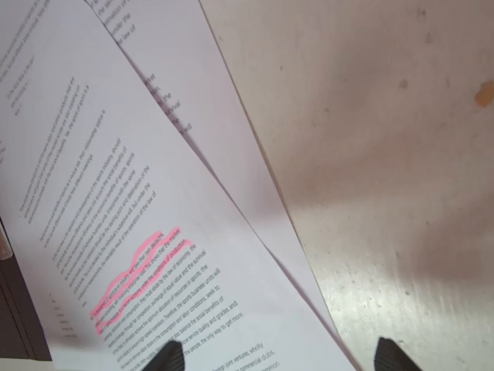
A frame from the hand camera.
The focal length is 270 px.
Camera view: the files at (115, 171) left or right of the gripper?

To bring the tool in line with the files at (115, 171), nudge it left.

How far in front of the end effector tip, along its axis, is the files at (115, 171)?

The forward offset of the files at (115, 171) from the gripper's fingertips along the tool axis is 0.106m.

